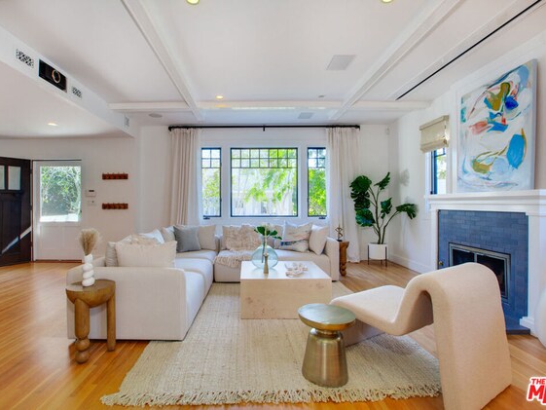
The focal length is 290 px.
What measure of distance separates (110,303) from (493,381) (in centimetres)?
266

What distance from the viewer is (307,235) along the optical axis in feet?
15.5

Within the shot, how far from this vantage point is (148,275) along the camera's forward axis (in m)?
2.38

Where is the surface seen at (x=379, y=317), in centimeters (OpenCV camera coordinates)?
(71, 76, 200)

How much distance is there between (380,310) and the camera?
82.5 inches

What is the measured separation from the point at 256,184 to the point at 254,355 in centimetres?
417

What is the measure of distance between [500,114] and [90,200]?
6.59m

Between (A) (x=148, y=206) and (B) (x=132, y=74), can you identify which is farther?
(A) (x=148, y=206)

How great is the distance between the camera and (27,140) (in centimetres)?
565

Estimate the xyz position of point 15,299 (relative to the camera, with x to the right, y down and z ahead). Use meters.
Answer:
(-3.13, 1.15, 3.43)

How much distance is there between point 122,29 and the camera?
8.55 ft

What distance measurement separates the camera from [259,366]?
6.81 feet

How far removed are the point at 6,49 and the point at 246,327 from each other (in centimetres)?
338

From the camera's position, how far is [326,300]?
2.97 m

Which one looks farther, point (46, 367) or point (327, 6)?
point (327, 6)

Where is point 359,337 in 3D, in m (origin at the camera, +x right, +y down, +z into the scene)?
(0.71, 1.09, 2.45)

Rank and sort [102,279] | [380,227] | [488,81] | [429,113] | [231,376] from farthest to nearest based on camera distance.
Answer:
1. [380,227]
2. [429,113]
3. [488,81]
4. [102,279]
5. [231,376]

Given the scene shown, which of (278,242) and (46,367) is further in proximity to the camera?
(278,242)

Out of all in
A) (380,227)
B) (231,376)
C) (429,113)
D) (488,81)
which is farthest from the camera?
(380,227)

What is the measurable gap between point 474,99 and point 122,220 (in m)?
5.98

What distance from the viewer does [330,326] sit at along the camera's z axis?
1806 mm

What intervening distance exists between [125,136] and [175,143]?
94 centimetres

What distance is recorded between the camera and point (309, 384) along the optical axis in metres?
1.88
